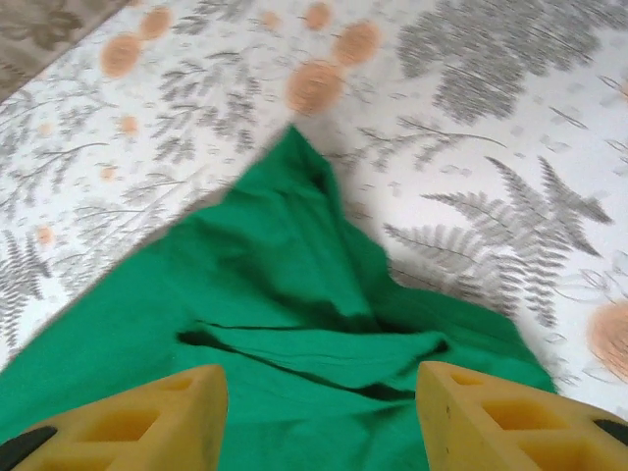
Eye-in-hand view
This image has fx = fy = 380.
Input: In this wrist-cam shot, is the green cloth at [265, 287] on the left or the right side of the fingers? Tell me briefly.
Output: Should be left.
Input: how much further forward from fingertips to the green cloth
Report lengths in inches. Tell me briefly.
Output: Still 5 in.
